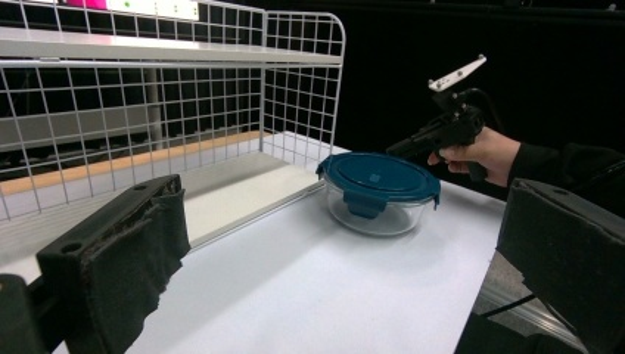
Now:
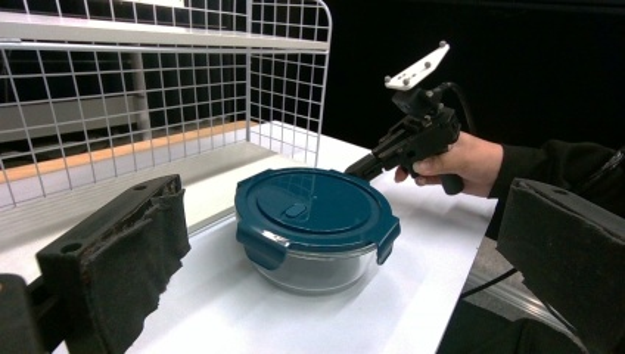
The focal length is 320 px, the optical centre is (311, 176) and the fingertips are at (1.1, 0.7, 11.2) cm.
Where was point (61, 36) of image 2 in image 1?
[89, 53]
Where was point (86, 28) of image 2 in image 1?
[112, 46]
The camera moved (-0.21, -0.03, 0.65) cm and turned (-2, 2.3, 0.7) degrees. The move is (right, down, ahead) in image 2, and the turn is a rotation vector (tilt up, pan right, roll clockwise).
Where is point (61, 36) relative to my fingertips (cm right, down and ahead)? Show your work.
Same point in image 1: (89, 53)
Lens distortion: small
With the camera's turn undone = (89, 53) rotated by (2, -2.3, -0.7) degrees = (64, 39)
Shift in x = 64 - 61 = 3 px, too small to triangulate
Depth by eye: about 19.6 cm
Right of the camera: about -15.5 cm
Down from the camera: about -8.7 cm
From the fingertips = (right, down, depth) - fingertips = (-15.5, -8.7, 19.6) - (1.1, 0.7, 11.2) = (-16.6, -9.4, 8.4) cm
If I closed now, would that point be between the fingertips? no
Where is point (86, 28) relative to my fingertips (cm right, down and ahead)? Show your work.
Same point in image 1: (112, 46)
Lens distortion: small
With the camera's turn undone = (112, 46) rotated by (2, -2.3, -0.7) degrees = (89, 32)
Shift in y = 32 - 28 = 4 px, too small to triangulate
Depth by eye: about 20.5 cm
Right of the camera: about -14.6 cm
Down from the camera: about -9.6 cm
From the fingertips = (right, down, depth) - fingertips = (-14.6, -9.6, 20.5) - (1.1, 0.7, 11.2) = (-15.7, -10.3, 9.3) cm
If I closed now, would that point be between the fingertips? no
